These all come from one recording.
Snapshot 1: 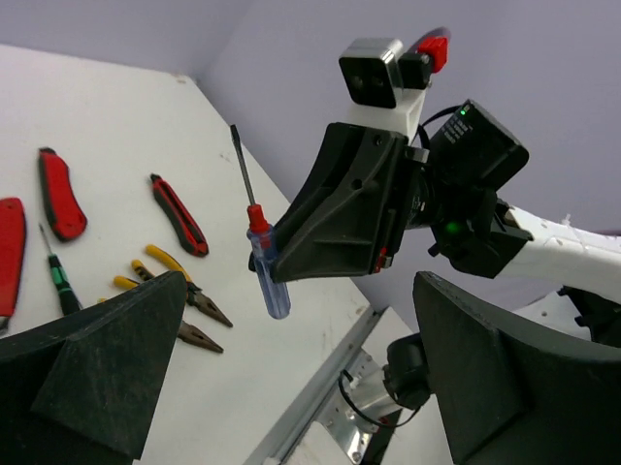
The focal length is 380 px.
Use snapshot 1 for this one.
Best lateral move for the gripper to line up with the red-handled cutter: left.
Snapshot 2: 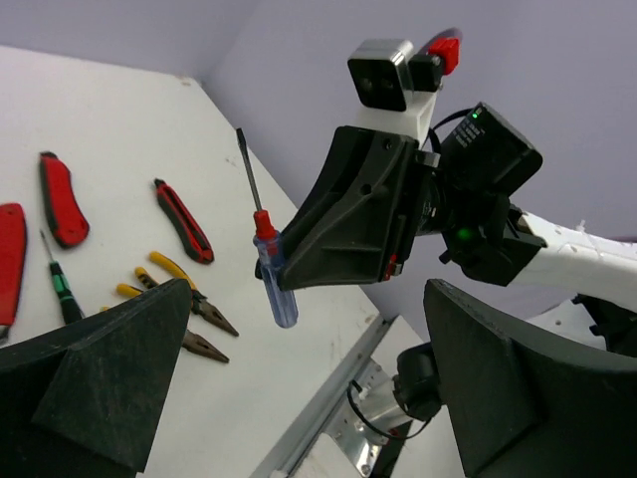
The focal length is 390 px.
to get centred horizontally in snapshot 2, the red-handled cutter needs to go right.
